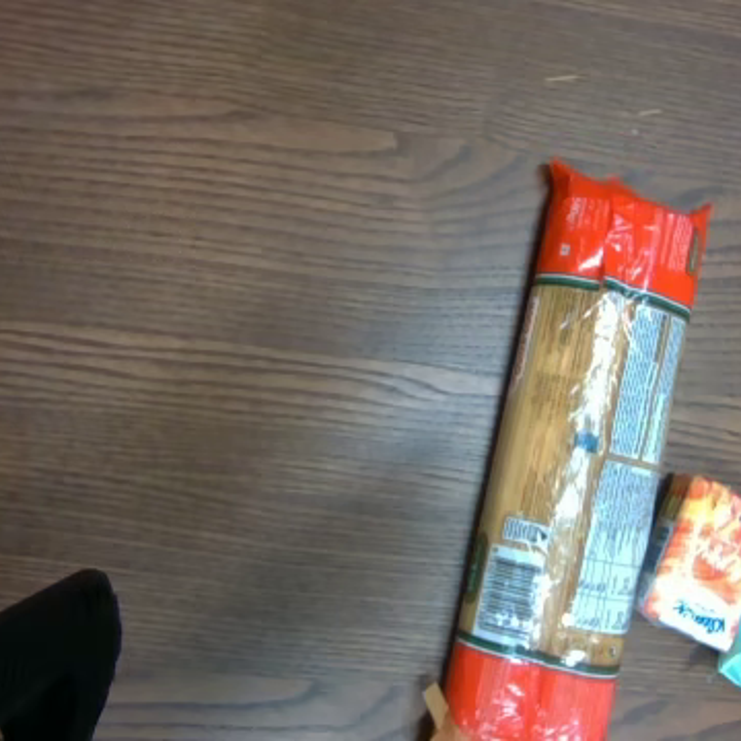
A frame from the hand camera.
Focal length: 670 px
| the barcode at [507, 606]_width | 25 millimeters |
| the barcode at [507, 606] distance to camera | 316 millimeters |
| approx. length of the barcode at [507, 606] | 41 millimeters |
